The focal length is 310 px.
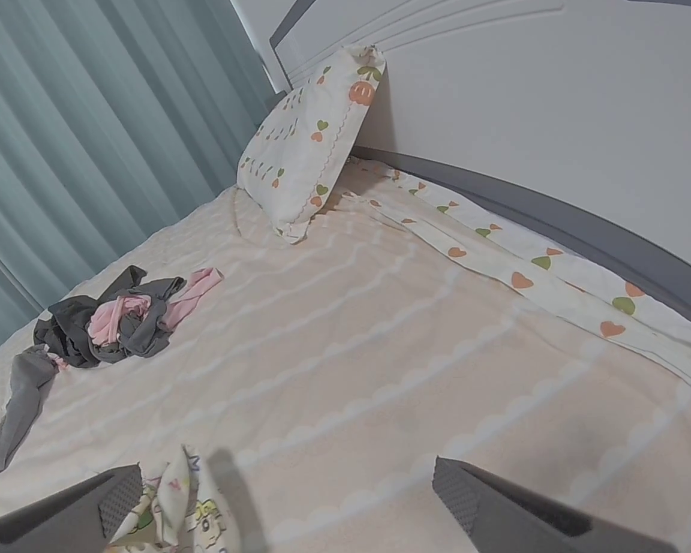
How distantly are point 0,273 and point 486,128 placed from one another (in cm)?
203.4

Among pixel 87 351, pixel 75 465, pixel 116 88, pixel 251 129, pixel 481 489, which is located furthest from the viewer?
pixel 251 129

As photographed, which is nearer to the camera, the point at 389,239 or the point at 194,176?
the point at 389,239

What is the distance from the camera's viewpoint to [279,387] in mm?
306

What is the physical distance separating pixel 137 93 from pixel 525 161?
1498mm

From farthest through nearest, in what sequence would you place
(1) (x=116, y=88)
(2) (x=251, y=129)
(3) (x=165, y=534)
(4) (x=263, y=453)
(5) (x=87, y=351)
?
(2) (x=251, y=129) → (1) (x=116, y=88) → (5) (x=87, y=351) → (4) (x=263, y=453) → (3) (x=165, y=534)

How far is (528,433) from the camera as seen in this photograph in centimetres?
20.1

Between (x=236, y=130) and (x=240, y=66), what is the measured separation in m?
0.312

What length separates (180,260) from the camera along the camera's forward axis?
2.374ft

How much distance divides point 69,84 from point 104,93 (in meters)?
0.175

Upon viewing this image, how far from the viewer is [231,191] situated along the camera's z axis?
106.3 centimetres

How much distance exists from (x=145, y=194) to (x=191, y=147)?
1.048ft

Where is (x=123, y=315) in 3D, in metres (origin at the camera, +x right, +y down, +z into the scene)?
(-0.386, 0.061, 0.451)

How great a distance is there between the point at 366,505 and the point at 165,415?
26.4 cm

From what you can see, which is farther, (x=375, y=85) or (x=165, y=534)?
(x=375, y=85)

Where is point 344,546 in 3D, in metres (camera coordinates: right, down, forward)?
(0.008, 0.180, 0.166)

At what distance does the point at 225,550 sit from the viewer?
15.7cm

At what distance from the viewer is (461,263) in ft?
1.208

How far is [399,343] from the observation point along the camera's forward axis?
31.2 centimetres

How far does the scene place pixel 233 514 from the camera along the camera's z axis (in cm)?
19.8

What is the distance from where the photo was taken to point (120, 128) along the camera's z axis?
1.115 meters

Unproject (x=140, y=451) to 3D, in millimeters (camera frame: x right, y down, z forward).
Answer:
(-231, 201, 271)

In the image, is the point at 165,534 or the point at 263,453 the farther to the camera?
the point at 263,453
